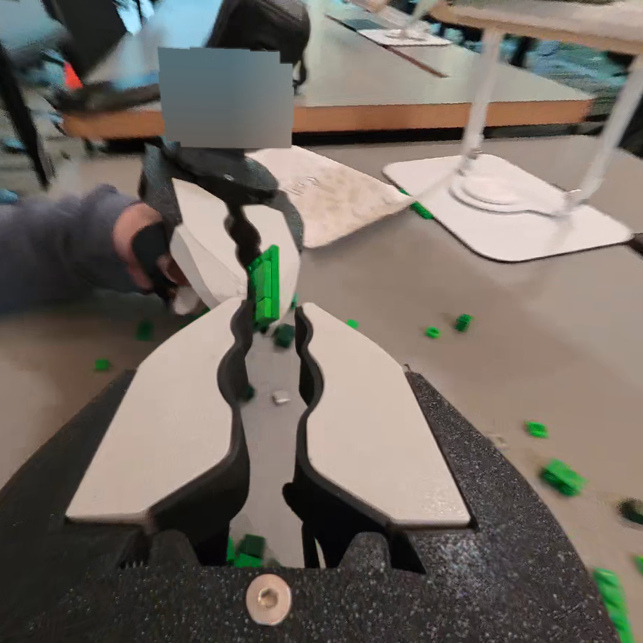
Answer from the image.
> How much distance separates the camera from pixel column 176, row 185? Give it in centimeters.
18.6
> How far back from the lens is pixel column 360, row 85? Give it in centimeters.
62.9
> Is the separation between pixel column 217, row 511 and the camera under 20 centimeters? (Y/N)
Y
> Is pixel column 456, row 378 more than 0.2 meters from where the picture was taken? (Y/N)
Y
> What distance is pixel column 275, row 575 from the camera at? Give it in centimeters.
5.0
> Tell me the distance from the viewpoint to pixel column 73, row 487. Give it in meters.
0.061
